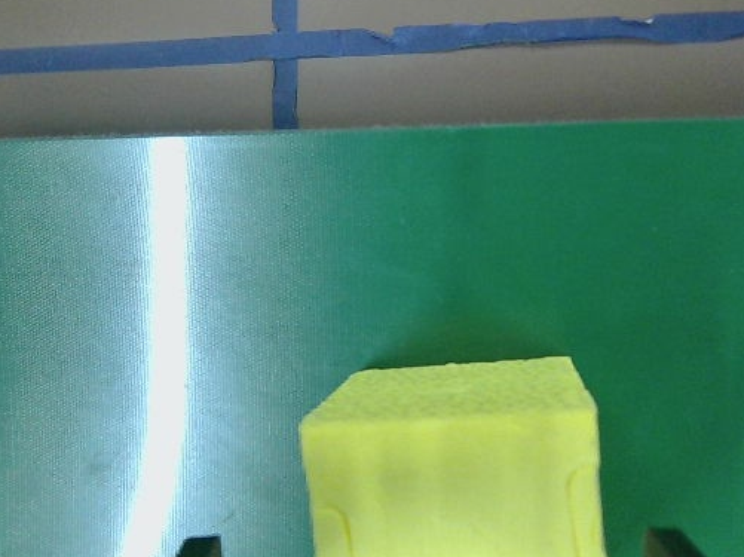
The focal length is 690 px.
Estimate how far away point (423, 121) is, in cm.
25.5
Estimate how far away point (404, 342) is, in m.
0.193
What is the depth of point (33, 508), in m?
0.220
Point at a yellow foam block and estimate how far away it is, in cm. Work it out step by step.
Position in the image: (456, 514)
Edges: (313, 526), (600, 504)
Apparent span = √((600 - 313)² + (526 - 504)²) = 288 px
Physical span ≈ 5.8 cm
Distance from the camera = focal length × physical span / apparent span = 690 × 5.8 / 288 = 13.9 cm
